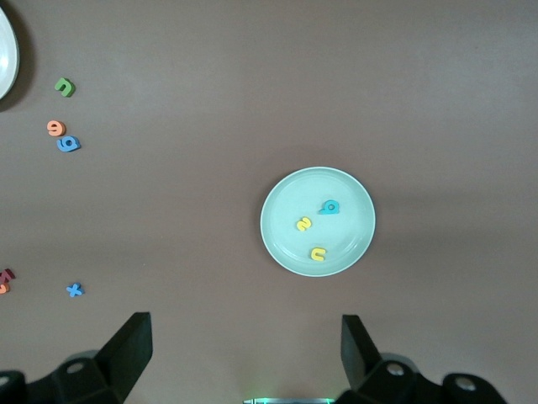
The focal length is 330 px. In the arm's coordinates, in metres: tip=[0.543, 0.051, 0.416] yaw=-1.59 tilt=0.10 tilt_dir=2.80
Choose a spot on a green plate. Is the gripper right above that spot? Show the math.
Green plate: pixel (341, 240)
Going straight down, the gripper lands at: (269, 187)
Offset right in the picture ≈ 0.129 m
Offset up in the picture ≈ -0.097 m
Picture right, in the arm's axes = (cos(yaw), sin(yaw)) = (cos(-1.59), sin(-1.59)) = (-0.019, -1.000)
Picture up, in the arm's axes = (-sin(yaw), cos(yaw)) = (1.000, -0.019)
Move = offset right · picture right + offset up · picture up = 0.129 · (-0.019, -1.000) + (-0.097) · (1.000, -0.019) = (-0.099, -0.127) m
Goal = tip + move = (0.543, 0.051) + (-0.099, -0.127) = (0.444, -0.076) m
Distance to move = √((-0.099)² + (-0.127)²) = 0.161 m
Lined up (within 0.02 m)? 0.161 ≥ 0.02, so no
